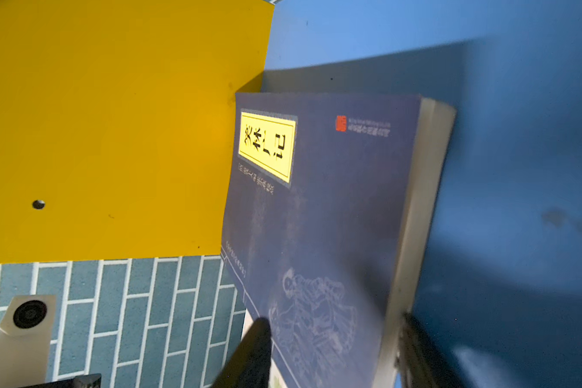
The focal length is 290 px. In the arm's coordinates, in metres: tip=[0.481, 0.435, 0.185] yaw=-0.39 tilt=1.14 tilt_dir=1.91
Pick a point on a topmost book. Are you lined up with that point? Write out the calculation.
Topmost book: pixel (337, 165)
Going straight down, the gripper lands at: (351, 323)
Gap right in the image ≈ -0.002 m
Gap up in the image ≈ 0.052 m
Image right, in the arm's axes = (cos(yaw), sin(yaw)) = (cos(-0.39), sin(-0.39)) = (0.925, -0.380)
Image up, in the arm's axes = (-sin(yaw), cos(yaw)) = (0.380, 0.925)
Move = gap right × image right + gap up × image up = -0.002 × (0.925, -0.380) + 0.052 × (0.380, 0.925) = (0.018, 0.049) m
Target = tip + move = (0.481, 0.435) + (0.018, 0.049) = (0.499, 0.484) m
Length of the move = √(0.018² + 0.049²) = 0.052 m
Lined up (within 0.02 m)? 0.052 ≥ 0.02, so no
